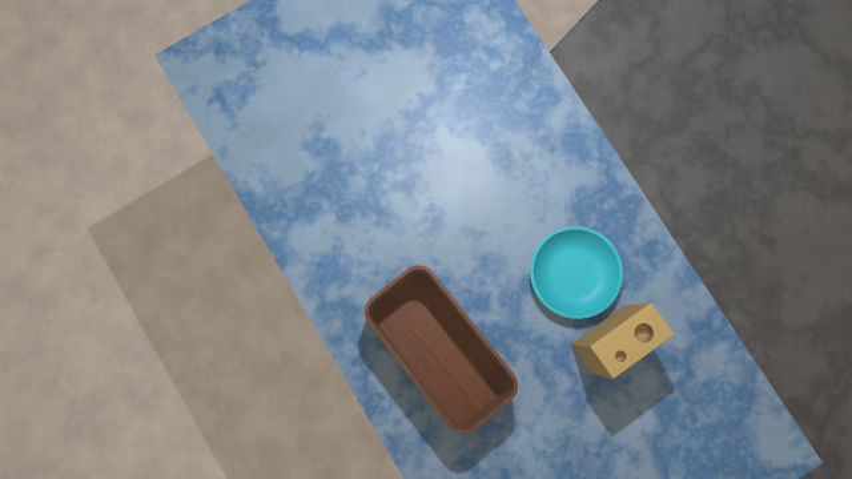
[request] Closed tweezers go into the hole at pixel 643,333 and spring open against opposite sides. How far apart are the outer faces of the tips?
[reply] 1.7 centimetres
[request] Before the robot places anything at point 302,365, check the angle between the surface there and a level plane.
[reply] 0°
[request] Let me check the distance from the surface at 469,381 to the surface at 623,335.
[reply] 15.3 centimetres
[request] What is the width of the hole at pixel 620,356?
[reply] 1.0 centimetres
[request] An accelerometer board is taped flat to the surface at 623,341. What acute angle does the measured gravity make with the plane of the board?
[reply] 90°
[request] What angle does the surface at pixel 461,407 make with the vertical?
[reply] 90°
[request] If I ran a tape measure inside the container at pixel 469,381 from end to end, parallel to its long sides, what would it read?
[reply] 14.0 centimetres
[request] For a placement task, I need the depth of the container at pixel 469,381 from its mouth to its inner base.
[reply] 4.9 centimetres
